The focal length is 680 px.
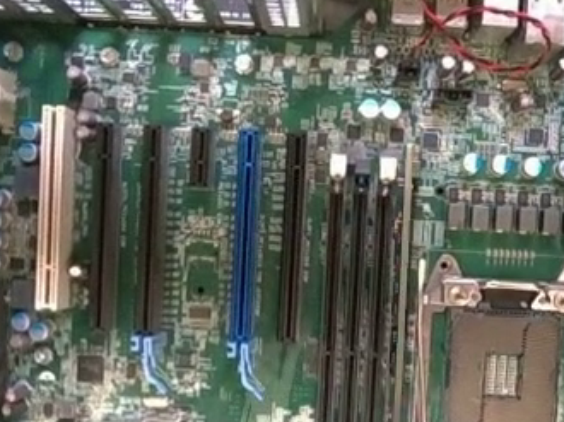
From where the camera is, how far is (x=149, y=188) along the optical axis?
0.290m

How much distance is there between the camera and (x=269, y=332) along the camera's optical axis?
29.3 centimetres

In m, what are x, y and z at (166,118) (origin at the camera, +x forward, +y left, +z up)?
(0.300, 0.049, 0.039)

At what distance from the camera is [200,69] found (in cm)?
29.9

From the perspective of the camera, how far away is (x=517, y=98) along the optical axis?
285 mm

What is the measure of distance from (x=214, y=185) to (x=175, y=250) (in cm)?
3.3

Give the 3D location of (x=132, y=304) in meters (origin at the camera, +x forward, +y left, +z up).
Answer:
(0.297, 0.065, -0.041)

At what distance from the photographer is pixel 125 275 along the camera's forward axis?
0.975ft

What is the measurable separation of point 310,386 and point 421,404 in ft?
0.162

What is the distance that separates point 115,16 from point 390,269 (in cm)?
15.6

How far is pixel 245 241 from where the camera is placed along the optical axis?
0.950ft

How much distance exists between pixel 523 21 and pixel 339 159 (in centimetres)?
9.0

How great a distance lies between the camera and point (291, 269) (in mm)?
287

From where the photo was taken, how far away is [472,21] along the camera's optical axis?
0.283m

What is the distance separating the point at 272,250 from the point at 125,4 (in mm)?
115

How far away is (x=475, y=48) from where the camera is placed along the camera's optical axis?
29.3 cm

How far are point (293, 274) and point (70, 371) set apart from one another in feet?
0.352

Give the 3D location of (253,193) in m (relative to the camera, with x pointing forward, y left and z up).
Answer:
(0.290, 0.012, 0.007)
